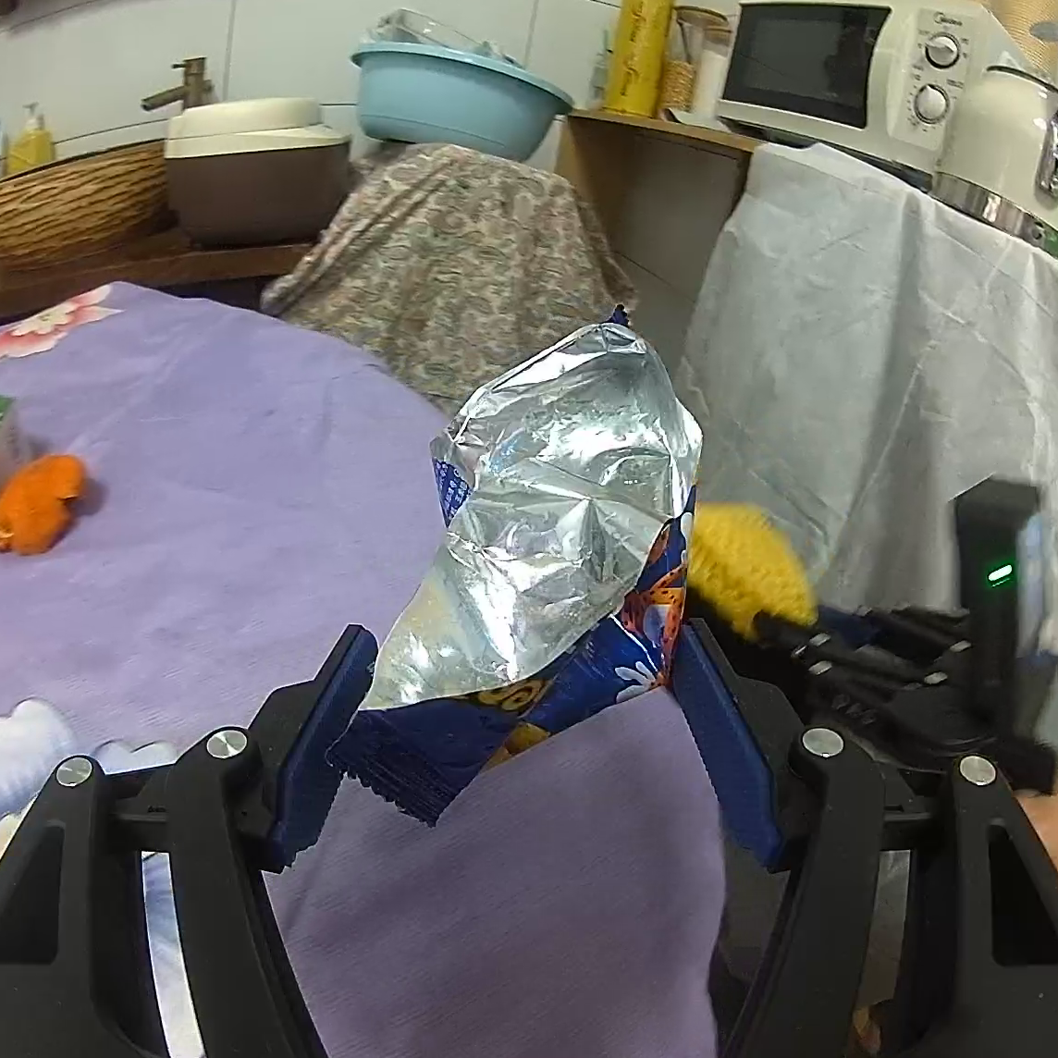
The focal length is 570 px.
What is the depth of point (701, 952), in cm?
12.9
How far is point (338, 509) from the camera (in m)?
0.243
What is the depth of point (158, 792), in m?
0.066
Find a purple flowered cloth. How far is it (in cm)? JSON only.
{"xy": [264, 505], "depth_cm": 23.7}
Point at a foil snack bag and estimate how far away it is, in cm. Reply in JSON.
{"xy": [547, 609], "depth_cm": 9.9}
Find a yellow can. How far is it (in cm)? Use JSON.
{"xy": [634, 33], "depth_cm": 76.4}
